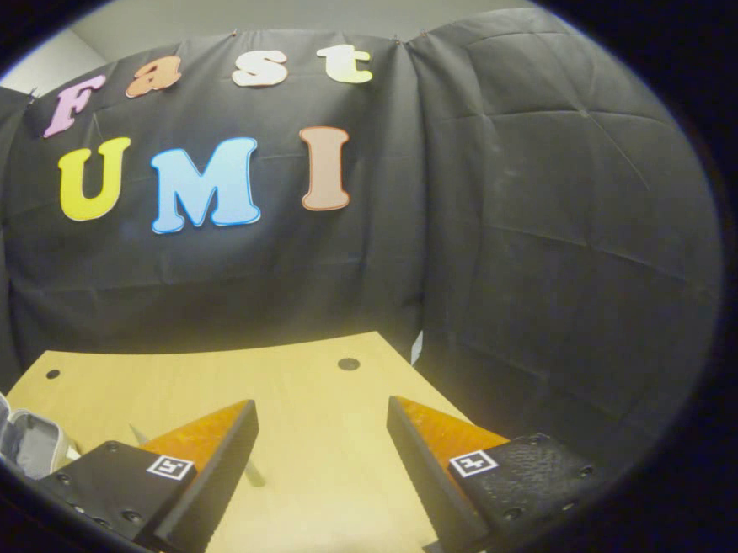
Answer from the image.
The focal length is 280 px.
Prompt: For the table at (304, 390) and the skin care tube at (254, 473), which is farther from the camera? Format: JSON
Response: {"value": "table"}

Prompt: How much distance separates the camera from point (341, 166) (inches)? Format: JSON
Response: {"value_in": 32.2}

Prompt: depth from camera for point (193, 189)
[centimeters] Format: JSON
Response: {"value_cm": 65.0}

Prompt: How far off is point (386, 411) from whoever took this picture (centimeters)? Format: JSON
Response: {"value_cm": 45.7}

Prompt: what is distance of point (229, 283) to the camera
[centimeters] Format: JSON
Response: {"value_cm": 73.0}

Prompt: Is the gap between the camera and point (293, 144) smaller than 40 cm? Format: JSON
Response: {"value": false}

